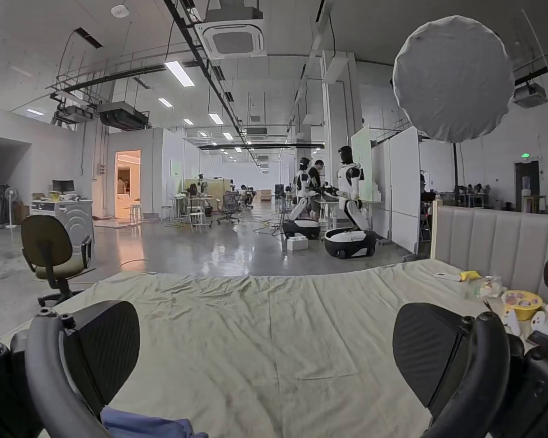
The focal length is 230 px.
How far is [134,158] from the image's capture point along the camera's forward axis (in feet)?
21.906

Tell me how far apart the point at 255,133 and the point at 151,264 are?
626.0 cm

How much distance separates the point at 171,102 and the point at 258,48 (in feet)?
18.003

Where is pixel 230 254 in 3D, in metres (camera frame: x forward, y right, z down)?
(3.659, -0.688, 0.568)

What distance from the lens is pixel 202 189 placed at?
6.920 m

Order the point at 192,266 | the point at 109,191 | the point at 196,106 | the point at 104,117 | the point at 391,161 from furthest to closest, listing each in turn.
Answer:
the point at 196,106
the point at 109,191
the point at 104,117
the point at 391,161
the point at 192,266

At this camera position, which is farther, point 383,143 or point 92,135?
point 92,135

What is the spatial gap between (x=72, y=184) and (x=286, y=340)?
7.977 meters

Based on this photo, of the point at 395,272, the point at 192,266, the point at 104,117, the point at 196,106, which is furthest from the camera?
the point at 196,106

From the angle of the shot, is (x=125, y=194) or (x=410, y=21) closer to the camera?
(x=410, y=21)

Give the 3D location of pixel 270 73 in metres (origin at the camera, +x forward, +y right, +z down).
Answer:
(6.759, -0.081, -4.809)

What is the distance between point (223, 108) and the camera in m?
7.413

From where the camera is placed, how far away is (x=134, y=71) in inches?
158.38

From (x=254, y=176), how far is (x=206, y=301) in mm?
6875

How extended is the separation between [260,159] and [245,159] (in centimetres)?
52.0

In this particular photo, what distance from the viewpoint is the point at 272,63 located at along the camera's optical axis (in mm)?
6193

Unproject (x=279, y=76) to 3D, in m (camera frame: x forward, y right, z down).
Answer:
(6.925, 0.200, -4.801)

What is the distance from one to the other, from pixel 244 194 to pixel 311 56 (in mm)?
4431

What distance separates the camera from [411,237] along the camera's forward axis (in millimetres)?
2933

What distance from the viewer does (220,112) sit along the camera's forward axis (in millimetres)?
7597

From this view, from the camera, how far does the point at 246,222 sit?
6.665 meters

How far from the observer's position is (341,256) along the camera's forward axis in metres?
3.104

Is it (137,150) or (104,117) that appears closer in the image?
(104,117)
